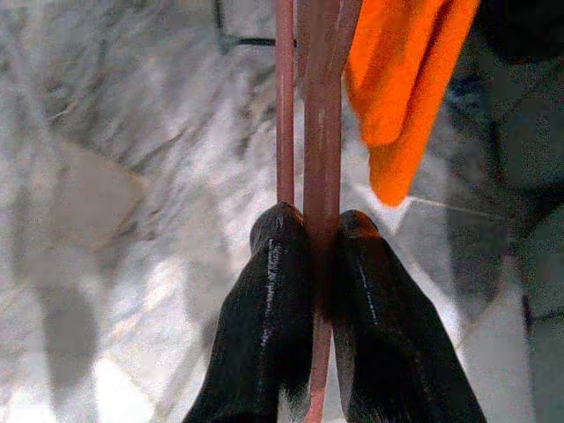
- Does point (182,204) appear closer to the camera than point (53,27) in this picture?
[A] No [B] Yes
- [B]
- In this picture, how far from the camera is point (297,226)?
[A] 8.1 centimeters [B] 13.9 centimeters
- [A]
- Give the depth of point (219,34) relative to the camera.
[A] 48.1 centimeters [B] 94.8 centimeters
- [B]
- If I'm looking through this camera, how far away is point (166,135)?
[A] 89.0 centimeters [B] 139.2 centimeters [C] 217.6 centimeters [D] 340.3 centimeters
- [A]
- What depth does the camera see point (235,115) at?
[A] 130.2 centimeters [B] 90.7 centimeters
- [B]
